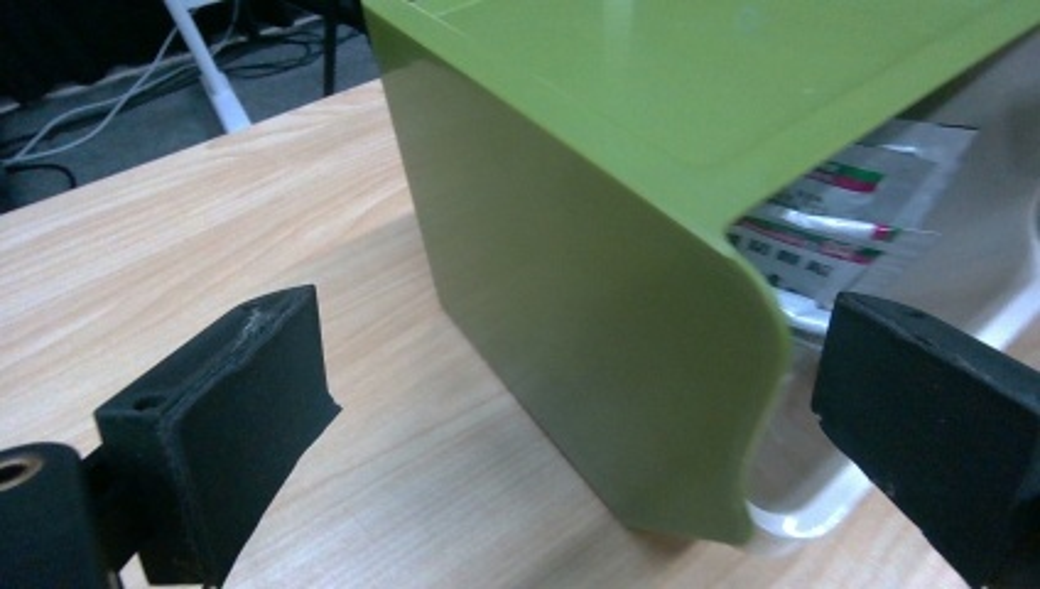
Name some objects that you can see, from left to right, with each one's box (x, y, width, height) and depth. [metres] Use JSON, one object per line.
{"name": "white metal pole", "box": [164, 0, 86, 133], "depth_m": 1.528}
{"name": "green plastic storage bin", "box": [365, 0, 675, 545], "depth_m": 0.095}

